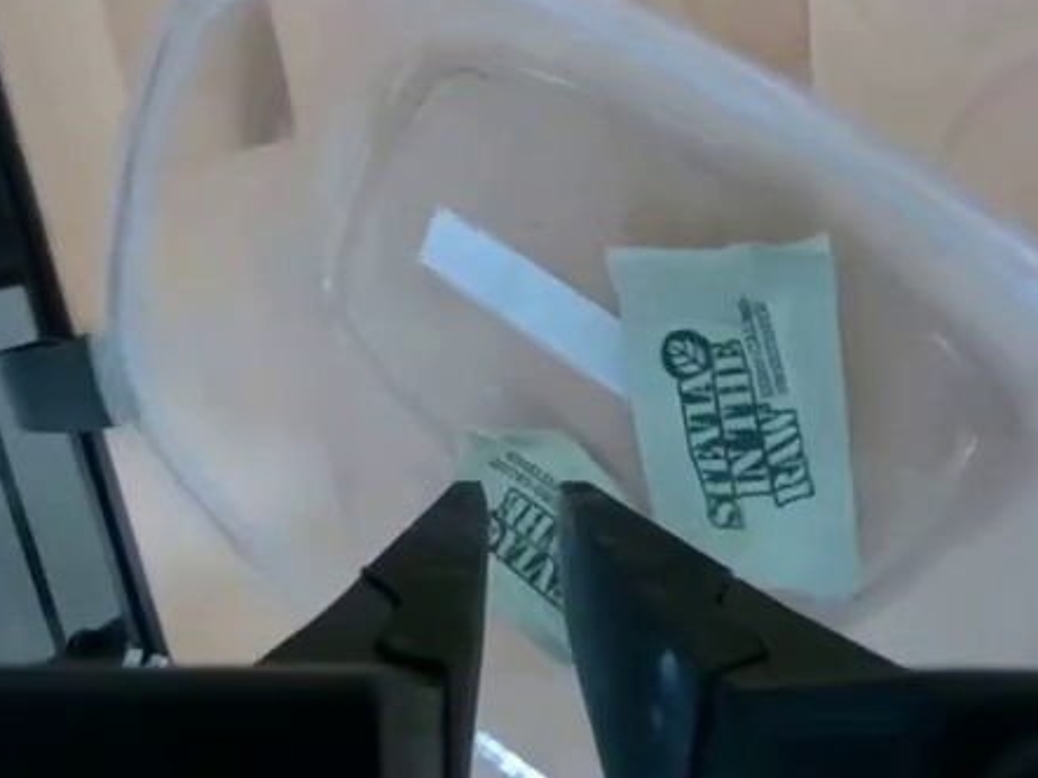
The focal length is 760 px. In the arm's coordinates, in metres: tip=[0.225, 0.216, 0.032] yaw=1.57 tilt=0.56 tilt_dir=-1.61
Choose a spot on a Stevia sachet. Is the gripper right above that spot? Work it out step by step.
Stevia sachet: at (516, 540)
Going straight down, the gripper lands at: (605, 429)
Offset right in the image ≈ -0.014 m
Offset up in the image ≈ -0.023 m
Image right, in the arm's axes = (cos(yaw), sin(yaw)) = (cos(1.57), sin(1.57)) = (0.001, 1.000)
Image up, in the arm's axes = (-sin(yaw), cos(yaw)) = (-1.000, 0.001)
Move = offset right · image right + offset up · image up = -0.014 · (0.001, 1.000) + (-0.023) · (-1.000, 0.001) = (0.023, -0.014) m
Target = tip + move = (0.225, 0.216) + (0.023, -0.014) = (0.248, 0.202) m
Length of the move = √(0.023² + (-0.014)²) = 0.027 m
Lined up (within 0.02 m)? 0.027 ≥ 0.02, so no
